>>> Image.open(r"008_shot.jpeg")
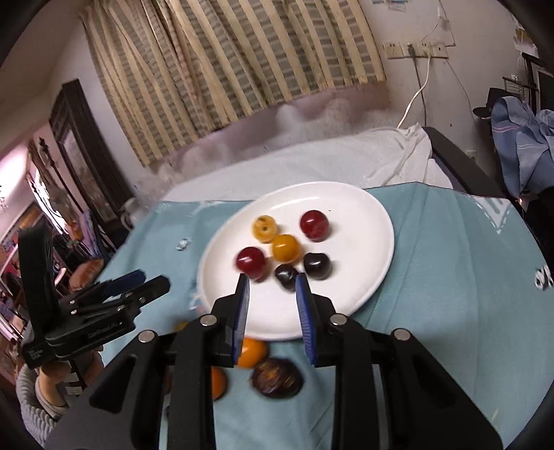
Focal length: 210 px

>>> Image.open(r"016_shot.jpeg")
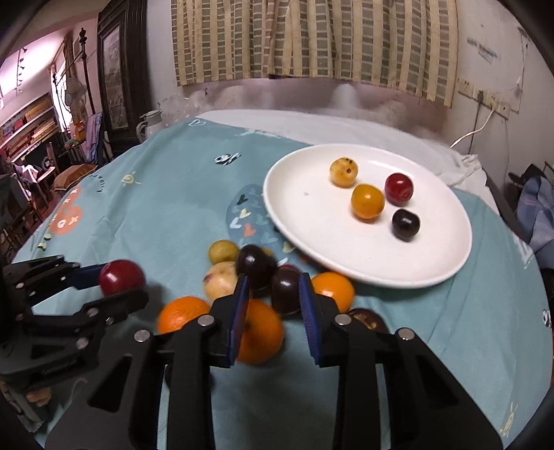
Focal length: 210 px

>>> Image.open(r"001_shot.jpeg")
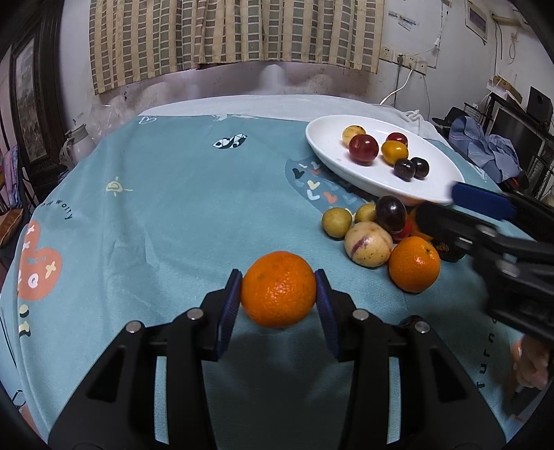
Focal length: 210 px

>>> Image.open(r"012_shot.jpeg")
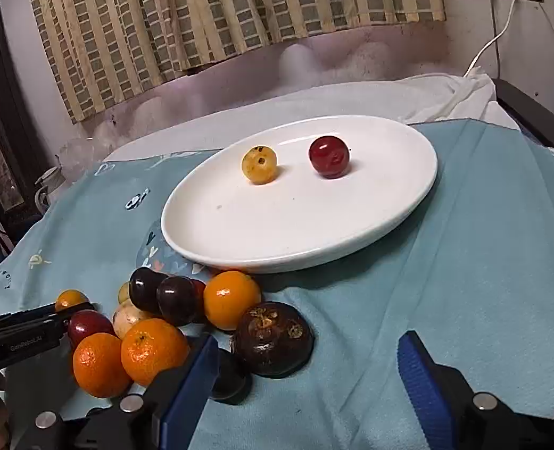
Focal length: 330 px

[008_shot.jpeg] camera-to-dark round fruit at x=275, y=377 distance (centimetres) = 15.2
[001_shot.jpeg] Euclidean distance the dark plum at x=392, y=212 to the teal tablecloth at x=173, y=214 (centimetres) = 20.2
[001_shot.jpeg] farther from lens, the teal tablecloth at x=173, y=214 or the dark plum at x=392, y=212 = teal tablecloth
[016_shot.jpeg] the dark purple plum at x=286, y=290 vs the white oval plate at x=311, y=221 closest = dark purple plum
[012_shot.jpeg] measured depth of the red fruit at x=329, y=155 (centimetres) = 30.1
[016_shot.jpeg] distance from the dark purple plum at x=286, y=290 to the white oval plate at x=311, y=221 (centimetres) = 11.1
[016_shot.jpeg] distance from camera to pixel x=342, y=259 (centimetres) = 18.6
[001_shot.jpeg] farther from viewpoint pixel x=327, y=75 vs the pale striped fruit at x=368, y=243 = pixel x=327, y=75
